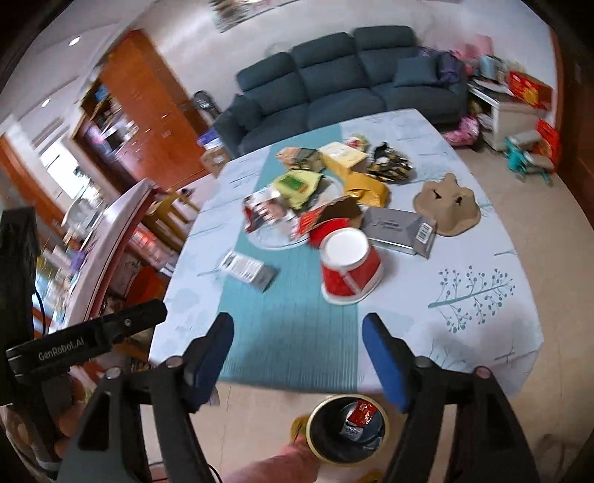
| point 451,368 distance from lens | 18 centimetres. |
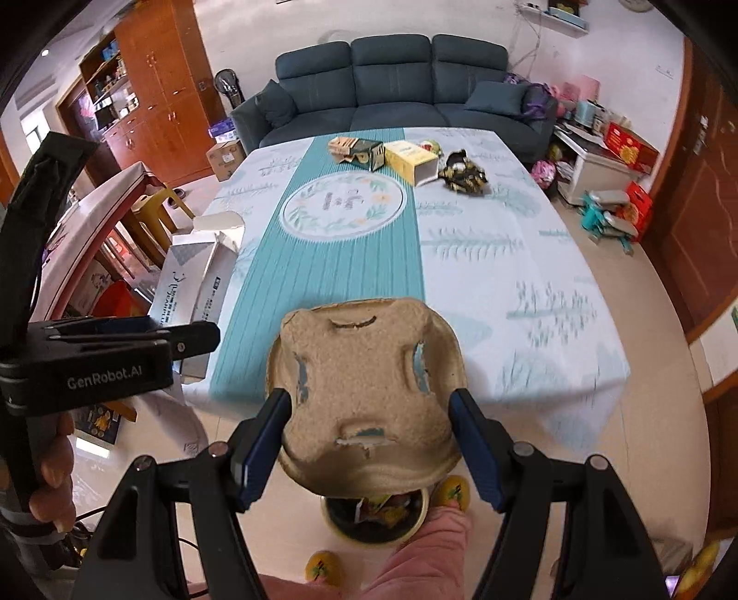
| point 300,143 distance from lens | 60 centimetres. |
